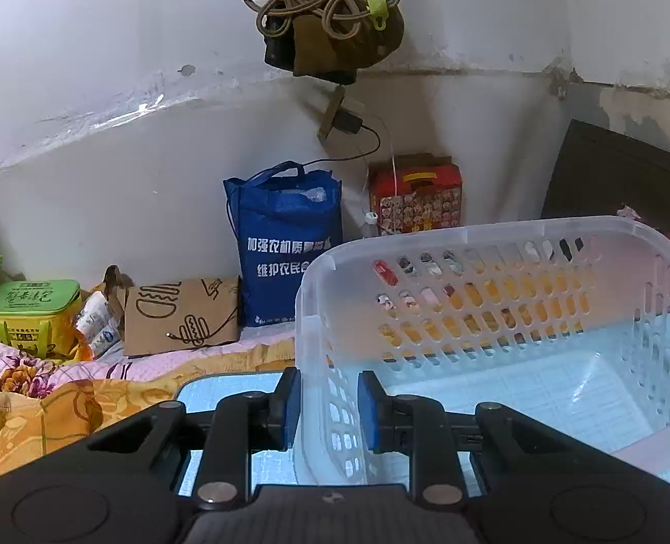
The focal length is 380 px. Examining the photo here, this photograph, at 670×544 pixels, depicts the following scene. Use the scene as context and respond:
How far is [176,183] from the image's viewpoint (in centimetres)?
84.3

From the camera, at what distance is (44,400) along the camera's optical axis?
1.836ft

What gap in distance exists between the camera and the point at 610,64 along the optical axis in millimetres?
818

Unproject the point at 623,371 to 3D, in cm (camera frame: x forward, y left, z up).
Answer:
(25.7, -25.4, -8.3)

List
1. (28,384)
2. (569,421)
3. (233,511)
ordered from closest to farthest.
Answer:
1. (233,511)
2. (569,421)
3. (28,384)

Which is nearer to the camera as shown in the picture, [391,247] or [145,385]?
[391,247]

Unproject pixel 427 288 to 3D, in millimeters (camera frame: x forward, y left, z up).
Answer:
(270, -66, -12)

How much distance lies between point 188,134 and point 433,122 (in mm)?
631

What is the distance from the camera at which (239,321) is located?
36.05 inches

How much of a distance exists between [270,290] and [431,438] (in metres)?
0.807

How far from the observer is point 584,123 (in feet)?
3.201

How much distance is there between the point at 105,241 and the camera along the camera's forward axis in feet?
2.768

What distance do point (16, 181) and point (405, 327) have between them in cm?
98.3

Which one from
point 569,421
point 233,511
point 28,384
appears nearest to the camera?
point 233,511

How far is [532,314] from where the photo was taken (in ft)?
0.944

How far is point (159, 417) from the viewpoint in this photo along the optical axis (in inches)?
3.32

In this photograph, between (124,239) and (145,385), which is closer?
(145,385)

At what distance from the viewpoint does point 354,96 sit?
2.878 ft

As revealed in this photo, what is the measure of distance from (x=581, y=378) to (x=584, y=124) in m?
1.083

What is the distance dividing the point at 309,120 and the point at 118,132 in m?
0.458

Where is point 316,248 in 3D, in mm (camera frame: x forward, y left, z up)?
(860, 42, 53)

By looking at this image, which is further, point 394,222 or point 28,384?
point 394,222

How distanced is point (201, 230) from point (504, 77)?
0.958 m
